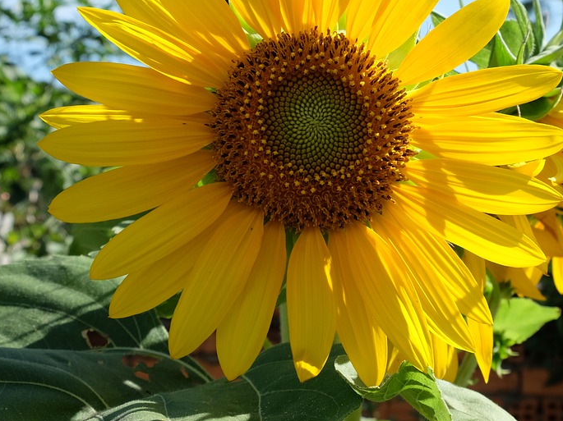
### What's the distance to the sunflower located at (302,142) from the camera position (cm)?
42.8 cm.

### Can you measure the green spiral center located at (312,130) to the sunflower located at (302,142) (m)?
0.007 m.

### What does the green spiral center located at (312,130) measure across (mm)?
73 mm.

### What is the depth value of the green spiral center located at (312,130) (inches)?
16.9 in.

